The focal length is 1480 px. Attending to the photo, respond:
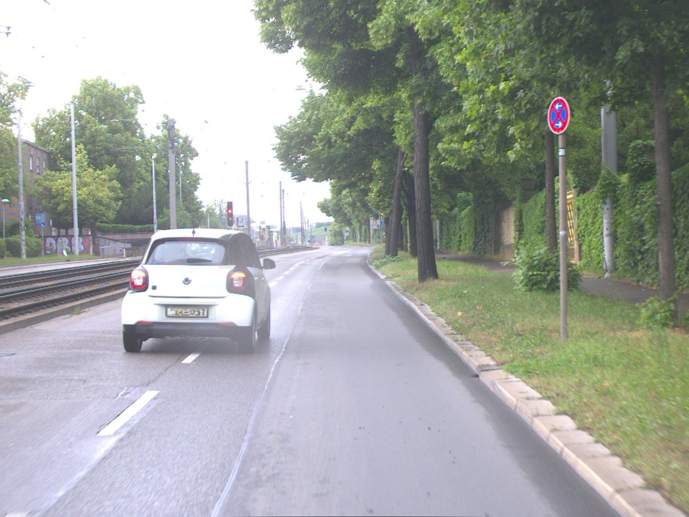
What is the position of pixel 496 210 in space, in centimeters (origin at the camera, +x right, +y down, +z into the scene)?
(727, -226, 7036)

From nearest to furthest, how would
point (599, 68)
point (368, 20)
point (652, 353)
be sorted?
1. point (652, 353)
2. point (599, 68)
3. point (368, 20)

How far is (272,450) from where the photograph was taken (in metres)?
10.4

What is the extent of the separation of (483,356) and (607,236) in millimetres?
24466

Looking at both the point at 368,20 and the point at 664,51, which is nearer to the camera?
the point at 664,51

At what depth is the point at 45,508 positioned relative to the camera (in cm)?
825

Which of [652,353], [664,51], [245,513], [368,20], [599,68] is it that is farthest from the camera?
[368,20]

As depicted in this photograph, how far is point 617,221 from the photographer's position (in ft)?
129

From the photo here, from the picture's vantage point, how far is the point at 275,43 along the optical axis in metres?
35.2

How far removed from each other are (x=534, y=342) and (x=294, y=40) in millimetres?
19654

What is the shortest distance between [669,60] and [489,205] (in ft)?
170

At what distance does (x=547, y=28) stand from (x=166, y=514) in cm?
1076

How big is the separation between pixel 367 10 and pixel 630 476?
84.6ft

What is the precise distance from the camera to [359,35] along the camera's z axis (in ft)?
118

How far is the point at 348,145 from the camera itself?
65.7 meters

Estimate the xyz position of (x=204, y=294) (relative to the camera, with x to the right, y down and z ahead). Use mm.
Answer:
(-1633, 414, 17215)

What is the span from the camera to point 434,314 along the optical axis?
25352mm

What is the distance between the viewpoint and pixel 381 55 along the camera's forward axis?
116 feet

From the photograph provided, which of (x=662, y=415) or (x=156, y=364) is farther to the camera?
(x=156, y=364)

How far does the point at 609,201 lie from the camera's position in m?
37.2

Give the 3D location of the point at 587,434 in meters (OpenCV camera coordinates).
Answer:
(1.72, 1.24, 10.45)

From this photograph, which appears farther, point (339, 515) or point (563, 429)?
point (563, 429)

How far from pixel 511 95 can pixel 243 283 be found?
8761 millimetres
